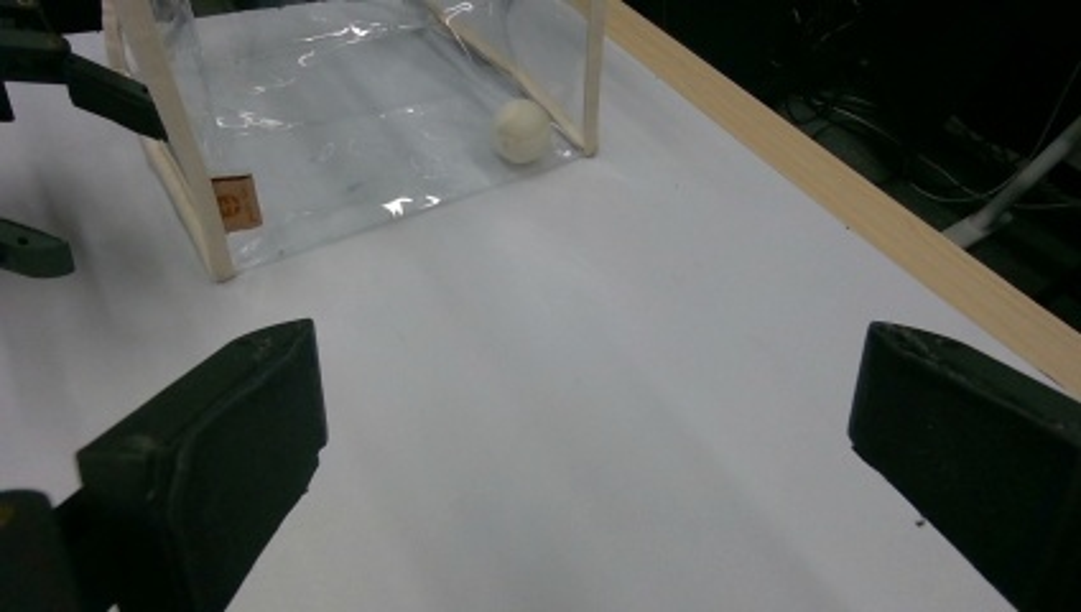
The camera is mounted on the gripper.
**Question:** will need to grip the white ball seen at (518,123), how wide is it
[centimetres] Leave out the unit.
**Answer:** 3.6

